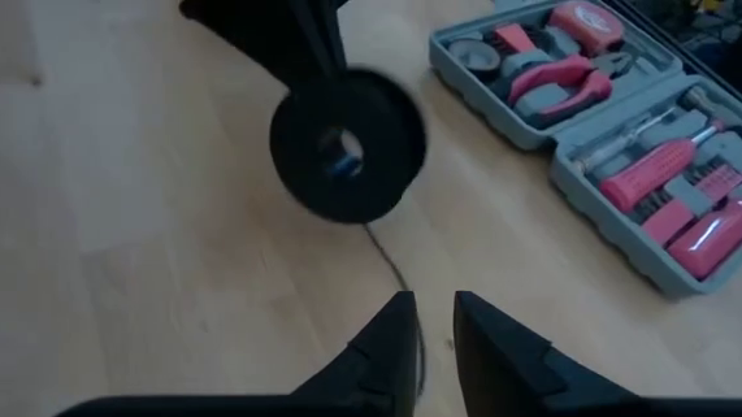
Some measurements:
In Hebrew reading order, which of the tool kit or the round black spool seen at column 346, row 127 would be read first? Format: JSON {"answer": "the tool kit"}
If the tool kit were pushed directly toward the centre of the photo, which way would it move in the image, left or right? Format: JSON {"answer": "left"}
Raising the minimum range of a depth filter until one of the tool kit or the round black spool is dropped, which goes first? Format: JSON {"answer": "the round black spool"}
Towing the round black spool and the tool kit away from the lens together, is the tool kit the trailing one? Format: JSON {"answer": "no"}
